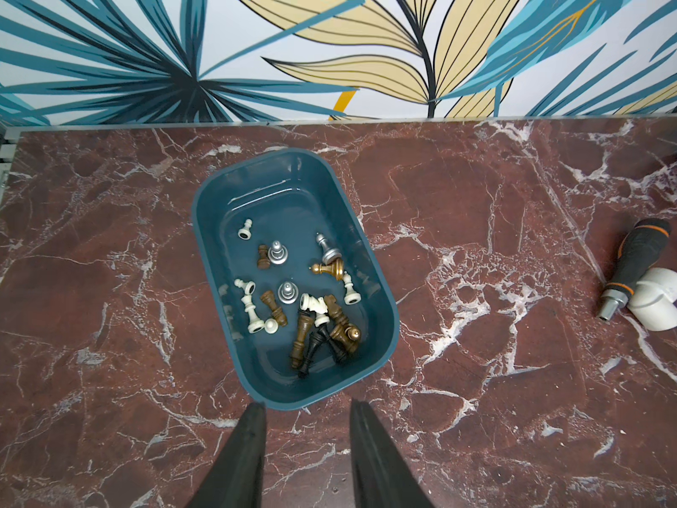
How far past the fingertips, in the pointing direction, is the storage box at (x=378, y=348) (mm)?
156

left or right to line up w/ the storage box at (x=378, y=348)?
right

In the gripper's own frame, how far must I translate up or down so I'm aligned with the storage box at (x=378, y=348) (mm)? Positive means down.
125

